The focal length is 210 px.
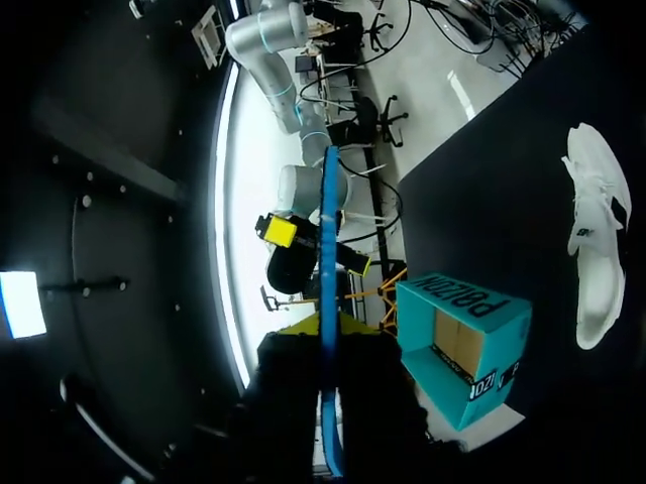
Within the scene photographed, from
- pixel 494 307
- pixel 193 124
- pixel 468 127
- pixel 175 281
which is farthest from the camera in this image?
pixel 193 124

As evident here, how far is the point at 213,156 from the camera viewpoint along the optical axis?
2872 millimetres

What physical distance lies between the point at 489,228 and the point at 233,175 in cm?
350.4

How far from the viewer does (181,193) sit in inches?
106.44

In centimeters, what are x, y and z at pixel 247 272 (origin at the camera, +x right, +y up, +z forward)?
(-124.2, -55.5, 310.7)

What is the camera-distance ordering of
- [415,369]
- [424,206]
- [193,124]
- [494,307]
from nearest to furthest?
[494,307] → [415,369] → [424,206] → [193,124]

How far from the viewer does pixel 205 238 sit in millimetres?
2936

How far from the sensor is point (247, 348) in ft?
10.05

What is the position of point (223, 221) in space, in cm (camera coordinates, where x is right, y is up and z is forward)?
(-168.3, 25.4, 313.9)

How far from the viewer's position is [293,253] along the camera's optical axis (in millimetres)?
299

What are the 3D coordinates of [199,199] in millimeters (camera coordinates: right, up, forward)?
(-2070, 611, 2942)

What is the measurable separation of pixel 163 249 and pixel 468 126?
361.8cm

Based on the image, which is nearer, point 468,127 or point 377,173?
point 468,127

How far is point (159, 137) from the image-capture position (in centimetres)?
231.3

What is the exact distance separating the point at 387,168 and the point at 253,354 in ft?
11.90

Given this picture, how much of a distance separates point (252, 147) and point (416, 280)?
3.39m

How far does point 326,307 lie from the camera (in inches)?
3.36

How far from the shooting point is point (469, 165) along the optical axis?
0.43 meters

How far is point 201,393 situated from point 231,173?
3815 mm

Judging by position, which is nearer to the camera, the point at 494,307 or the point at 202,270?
the point at 494,307

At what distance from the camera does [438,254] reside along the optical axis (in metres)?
0.63

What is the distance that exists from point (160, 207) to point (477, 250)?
11.767 feet

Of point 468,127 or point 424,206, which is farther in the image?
point 424,206
